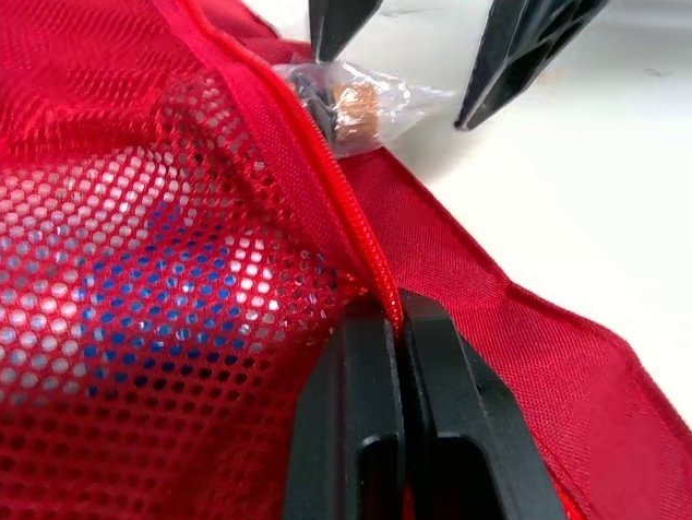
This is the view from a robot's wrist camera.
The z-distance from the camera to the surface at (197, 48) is 13.0cm.
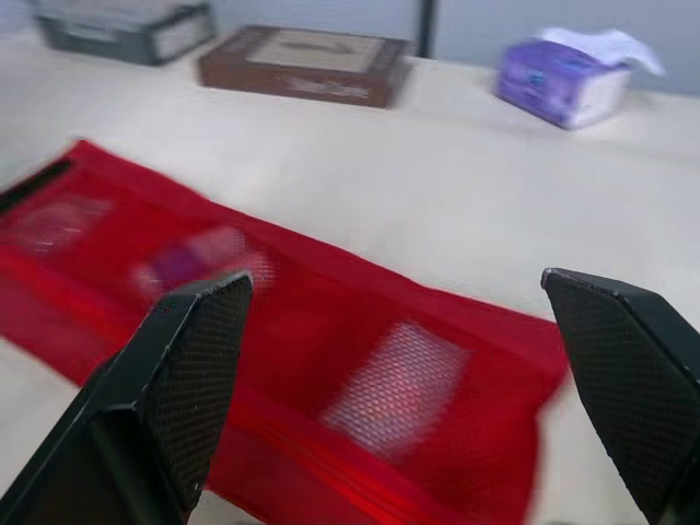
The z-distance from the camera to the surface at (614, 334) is 7.4cm.
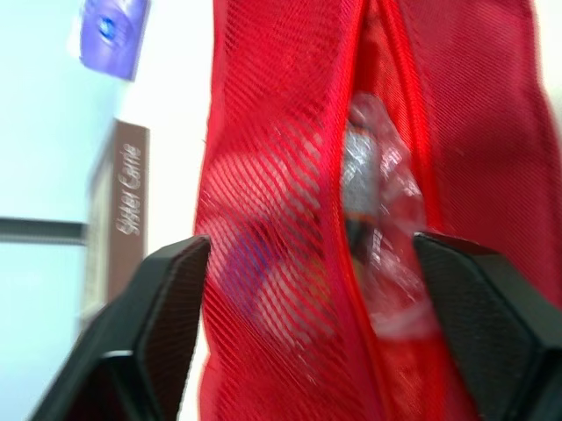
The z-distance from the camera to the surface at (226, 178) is 15.2cm.
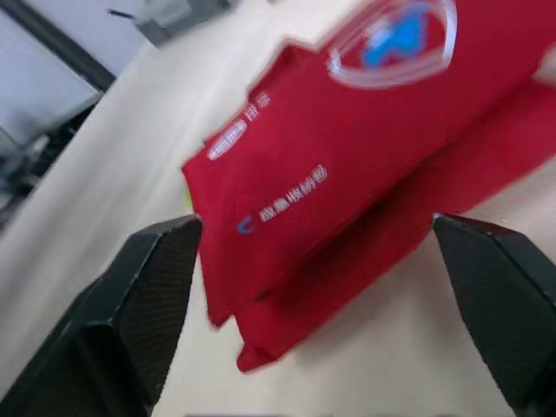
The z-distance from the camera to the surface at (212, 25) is 51.9cm.
